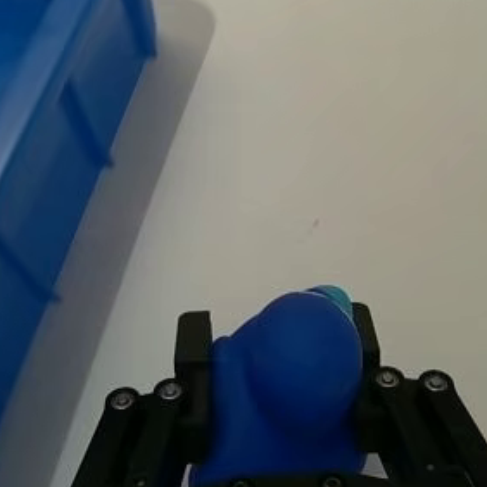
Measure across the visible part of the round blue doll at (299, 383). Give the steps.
Real size ~ 3.2 cm
Endpoints: (214, 385), (359, 382)
Apparent size = sqrt((359 - 214)**2 + (385 - 382)**2) = 145 px
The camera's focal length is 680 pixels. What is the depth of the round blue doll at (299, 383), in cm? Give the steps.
Depth = focal length * real size / apparent size = 680 * 3.2 / 145 = 15.0 cm
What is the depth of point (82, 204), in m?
0.22
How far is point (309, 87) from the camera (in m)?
0.24
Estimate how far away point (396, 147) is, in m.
0.23
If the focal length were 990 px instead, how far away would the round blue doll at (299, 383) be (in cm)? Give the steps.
Depth = focal length * real size / apparent size = 990 * 3.2 / 145 = 21.8 cm
